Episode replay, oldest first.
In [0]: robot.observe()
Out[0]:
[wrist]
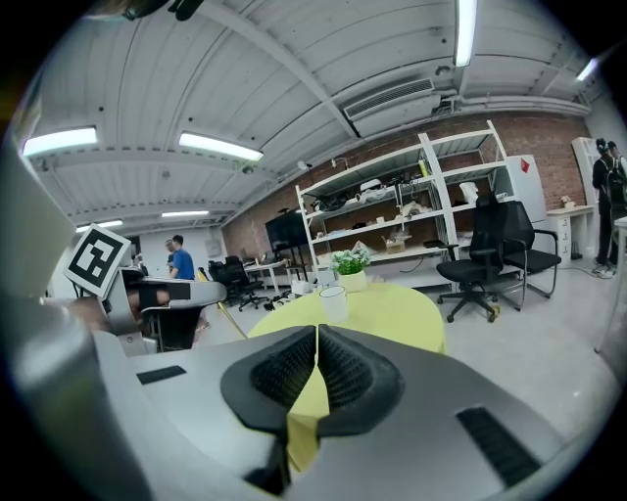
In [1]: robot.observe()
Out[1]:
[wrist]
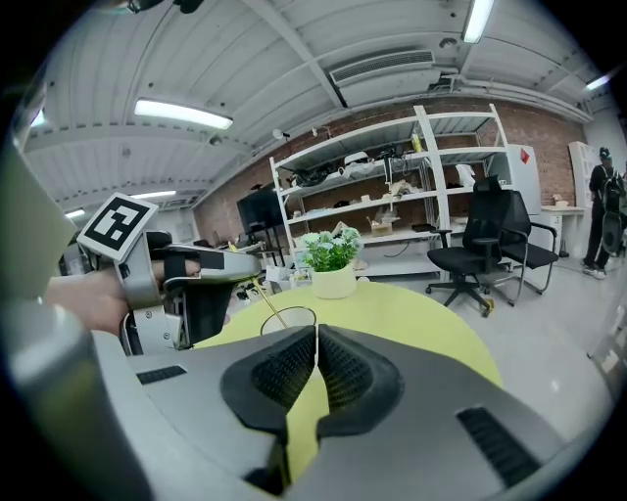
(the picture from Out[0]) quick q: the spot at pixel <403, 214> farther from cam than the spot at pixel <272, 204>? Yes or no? no
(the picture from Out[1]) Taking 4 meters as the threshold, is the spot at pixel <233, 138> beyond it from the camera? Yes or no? no
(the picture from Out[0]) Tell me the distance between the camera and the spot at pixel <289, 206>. 3.66 meters
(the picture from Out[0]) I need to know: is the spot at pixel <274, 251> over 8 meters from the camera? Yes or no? no
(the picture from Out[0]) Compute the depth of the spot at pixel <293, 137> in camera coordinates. 2.43 meters
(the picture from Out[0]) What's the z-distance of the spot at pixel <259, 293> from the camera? 4.21 meters
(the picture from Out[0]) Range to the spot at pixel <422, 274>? 2.01 meters
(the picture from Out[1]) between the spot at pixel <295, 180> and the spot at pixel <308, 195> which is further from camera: the spot at pixel <308, 195>
